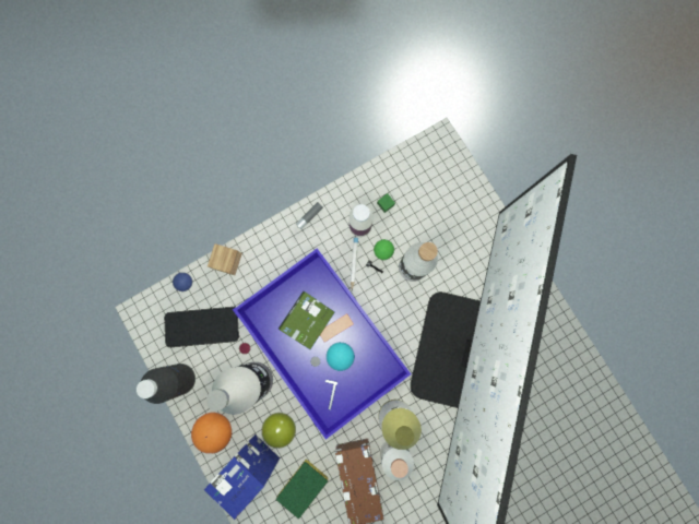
(1) Please identify which of the ball at column 279, row 430 and the bottle at column 240, row 388 is nearest the camera.
Solution: The bottle.
(2) In three-dimensional space, how far apart are the ball at column 279, row 430 and the monitor at column 493, row 352?
Solution: 17.1 inches.
(3) Distance of the monitor at column 493, row 352 from the lens?
Solution: 32.3 inches.
(4) What is the depth value of the spot at pixel column 602, row 501?
Solution: 41.1 inches.
(5) how much further is the spot at pixel column 457, row 22 than the spot at pixel column 433, row 181 from the cam
Solution: 37.7 inches.
(6) What depth would a depth sensor at the camera report for the spot at pixel column 387, row 432?
Solution: 36.0 inches.
